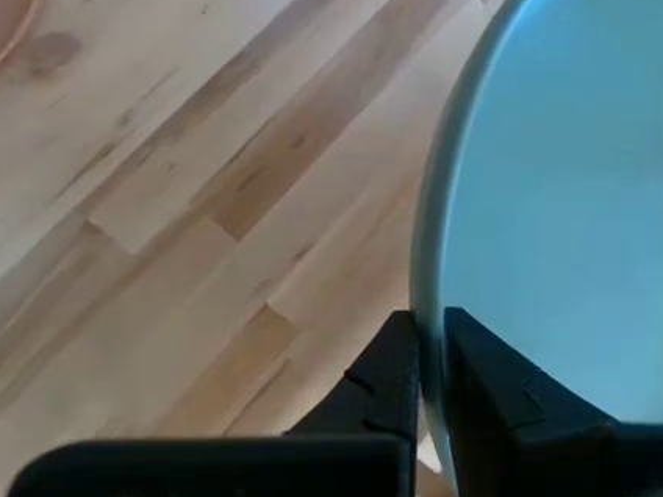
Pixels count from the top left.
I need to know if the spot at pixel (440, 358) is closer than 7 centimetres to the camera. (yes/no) no
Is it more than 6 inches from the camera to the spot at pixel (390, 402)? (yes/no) no
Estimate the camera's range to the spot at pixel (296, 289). 38.4 centimetres
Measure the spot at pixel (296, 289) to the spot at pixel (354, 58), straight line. 17.6 centimetres
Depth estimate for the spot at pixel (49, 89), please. 30.0 centimetres
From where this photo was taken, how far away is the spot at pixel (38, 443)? 33.1 centimetres
